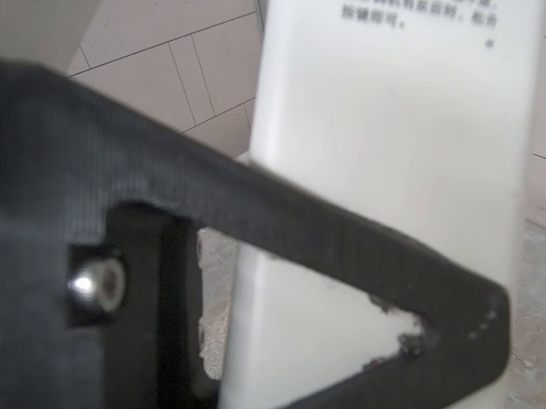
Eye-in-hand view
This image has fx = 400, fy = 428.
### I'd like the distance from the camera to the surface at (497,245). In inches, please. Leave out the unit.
2.5

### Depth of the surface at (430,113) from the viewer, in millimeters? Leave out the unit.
70

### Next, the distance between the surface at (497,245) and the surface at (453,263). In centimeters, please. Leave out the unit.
1.0

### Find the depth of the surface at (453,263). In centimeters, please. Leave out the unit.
6.3

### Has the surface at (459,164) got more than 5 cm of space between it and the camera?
Yes

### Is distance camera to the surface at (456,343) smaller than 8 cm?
Yes

